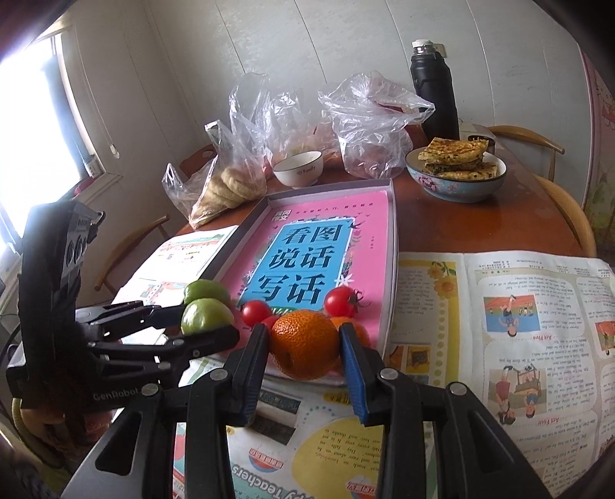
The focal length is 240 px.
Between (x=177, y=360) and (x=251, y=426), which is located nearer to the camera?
(x=177, y=360)

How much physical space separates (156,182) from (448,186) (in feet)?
4.252

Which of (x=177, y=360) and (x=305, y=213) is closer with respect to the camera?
(x=177, y=360)

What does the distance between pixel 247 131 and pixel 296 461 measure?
0.578 meters

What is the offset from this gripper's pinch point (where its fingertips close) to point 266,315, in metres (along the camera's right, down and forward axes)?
(-0.037, 0.008, 0.087)

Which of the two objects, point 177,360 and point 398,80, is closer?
point 177,360

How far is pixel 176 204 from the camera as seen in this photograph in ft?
1.625

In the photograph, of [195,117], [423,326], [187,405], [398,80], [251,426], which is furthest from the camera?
[195,117]

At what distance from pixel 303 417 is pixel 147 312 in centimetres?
15.7

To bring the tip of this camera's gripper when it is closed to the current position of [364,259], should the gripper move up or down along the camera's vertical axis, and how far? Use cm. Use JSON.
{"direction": "up", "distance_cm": 4.6}

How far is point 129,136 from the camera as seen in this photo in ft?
2.665

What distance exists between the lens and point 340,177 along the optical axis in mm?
478

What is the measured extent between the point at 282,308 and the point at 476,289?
20.0cm

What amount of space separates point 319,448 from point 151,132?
145.8 cm

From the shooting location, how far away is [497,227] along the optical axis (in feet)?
0.773

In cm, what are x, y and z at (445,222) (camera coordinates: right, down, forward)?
(19.1, -6.3, 27.6)

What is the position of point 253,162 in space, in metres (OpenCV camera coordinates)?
(-0.115, -0.236, 0.480)

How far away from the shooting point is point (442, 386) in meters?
0.141

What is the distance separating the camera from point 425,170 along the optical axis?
12.38 inches

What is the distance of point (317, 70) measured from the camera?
81.4 cm

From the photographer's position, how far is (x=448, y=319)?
18.0 cm

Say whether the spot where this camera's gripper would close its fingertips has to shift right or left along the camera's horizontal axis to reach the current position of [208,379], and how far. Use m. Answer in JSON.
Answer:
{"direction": "left", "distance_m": 0.036}

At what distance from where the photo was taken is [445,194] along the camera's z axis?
0.953ft

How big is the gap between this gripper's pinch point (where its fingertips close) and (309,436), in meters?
0.092

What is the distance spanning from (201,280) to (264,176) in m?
0.344

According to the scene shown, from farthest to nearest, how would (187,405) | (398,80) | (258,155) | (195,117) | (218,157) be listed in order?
(195,117) > (398,80) > (258,155) > (218,157) > (187,405)

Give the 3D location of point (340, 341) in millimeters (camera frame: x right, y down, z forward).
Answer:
(17, 36, 110)
